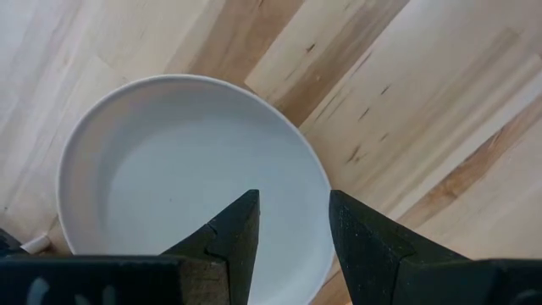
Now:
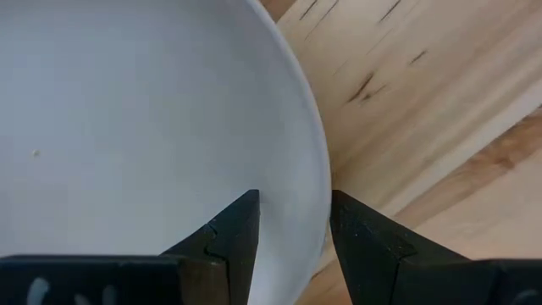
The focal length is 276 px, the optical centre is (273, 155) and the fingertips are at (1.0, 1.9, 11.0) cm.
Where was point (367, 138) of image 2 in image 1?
[358, 185]
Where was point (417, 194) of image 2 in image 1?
[396, 217]
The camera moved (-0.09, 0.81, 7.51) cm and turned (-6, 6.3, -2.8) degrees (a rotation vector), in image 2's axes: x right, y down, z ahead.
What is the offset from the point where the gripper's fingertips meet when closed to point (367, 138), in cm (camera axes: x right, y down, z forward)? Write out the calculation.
In image 1: (358, 185)
Lens distortion: small
With the camera's turn undone = (358, 185) rotated by (6, -6.3, 2.8) degrees = (324, 159)
Parallax in x = 324 − 367 = -43 px
Pixels from centre = 324 − 273 = 51 px
Depth = (focal length × move right − pixels from centre × move ahead) ÷ parallax = (276 × (-0.09) − 51 × 7.51) ÷ (-43) = (-24.84 − 383.01) ÷ (-43) = -407.85 ÷ (-43) = 9.5 cm
Right of the camera = (x − centre x) × depth ÷ focal length = (367 − 273) × 9.5 ÷ 276 = 3.2 cm
Down from the camera = (y − centre y) × depth ÷ focal length = (138 − 155) × 9.5 ÷ 276 = -0.6 cm
From the fingertips = (right, down, depth) − fingertips = (3.2, -0.6, 9.5) − (1.0, 1.9, 11.0) = (2.2, -2.5, -1.5) cm
Between the fingers? no
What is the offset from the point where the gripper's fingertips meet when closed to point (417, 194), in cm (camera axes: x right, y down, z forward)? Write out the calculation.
In image 1: (396, 217)
Lens distortion: small
With the camera's turn undone = (396, 217) rotated by (6, -6.3, 2.8) degrees = (357, 190)
Parallax in x = 357 − 417 = -60 px
Pixels from centre = 357 − 273 = 84 px
Depth = (focal length × move right − pixels from centre × move ahead) ÷ parallax = (276 × (-0.09) − 84 × 7.51) ÷ (-60) = (-24.84 − 630.84) ÷ (-60) = -655.68 ÷ (-60) = 10.9 cm
Right of the camera = (x − centre x) × depth ÷ focal length = (417 − 273) × 10.9 ÷ 276 = 5.7 cm
Down from the camera = (y − centre y) × depth ÷ focal length = (194 − 155) × 10.9 ÷ 276 = 1.5 cm
From the fingertips = (right, down, depth) − fingertips = (5.7, 1.5, 10.9) − (1.0, 1.9, 11.0) = (4.7, -0.4, -0.1) cm
Between the fingers? maybe
